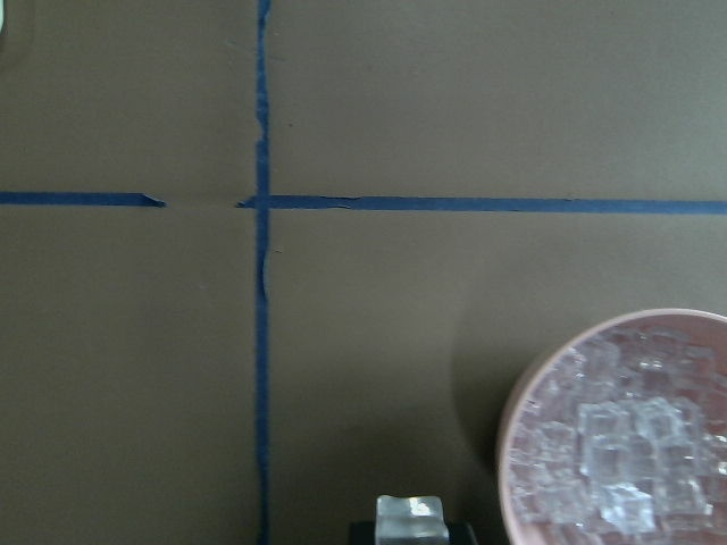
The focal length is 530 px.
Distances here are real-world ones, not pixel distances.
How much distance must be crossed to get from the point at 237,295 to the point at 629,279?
0.298 metres

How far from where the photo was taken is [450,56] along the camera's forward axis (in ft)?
1.303

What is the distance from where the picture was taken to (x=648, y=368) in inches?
13.70

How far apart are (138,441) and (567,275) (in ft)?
1.152

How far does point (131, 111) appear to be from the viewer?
39.9 cm

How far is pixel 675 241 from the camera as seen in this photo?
39.8 centimetres

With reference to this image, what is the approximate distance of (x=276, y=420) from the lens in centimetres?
40.1

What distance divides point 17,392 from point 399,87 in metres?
0.374

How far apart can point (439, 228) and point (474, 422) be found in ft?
0.492

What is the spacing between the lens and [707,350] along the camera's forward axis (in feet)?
1.141

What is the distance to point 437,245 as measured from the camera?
0.399 m

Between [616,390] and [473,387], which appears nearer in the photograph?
[616,390]

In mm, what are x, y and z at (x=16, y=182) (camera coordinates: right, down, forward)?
(-266, -68, 400)

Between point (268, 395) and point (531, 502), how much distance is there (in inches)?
7.87

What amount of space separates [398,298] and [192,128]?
20.2cm

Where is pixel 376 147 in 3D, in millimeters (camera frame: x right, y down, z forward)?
(9, -94, 398)

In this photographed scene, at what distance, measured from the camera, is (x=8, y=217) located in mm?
400

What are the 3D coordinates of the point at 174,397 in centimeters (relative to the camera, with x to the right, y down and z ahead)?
(-14.6, 9.7, 40.1)

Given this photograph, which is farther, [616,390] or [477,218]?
[477,218]

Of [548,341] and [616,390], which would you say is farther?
[548,341]

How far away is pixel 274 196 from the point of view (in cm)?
39.9
